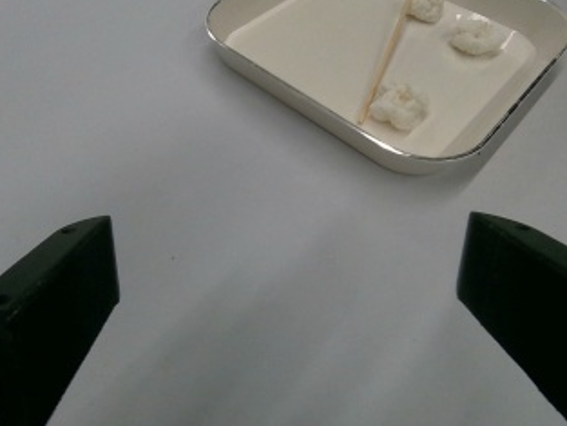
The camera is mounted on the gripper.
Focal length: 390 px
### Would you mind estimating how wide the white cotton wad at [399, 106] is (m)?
0.023m

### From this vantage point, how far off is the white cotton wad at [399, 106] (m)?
0.178m

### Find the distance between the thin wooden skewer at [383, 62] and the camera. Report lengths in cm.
20.7cm

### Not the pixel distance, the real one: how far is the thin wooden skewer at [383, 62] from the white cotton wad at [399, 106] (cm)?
4.3cm

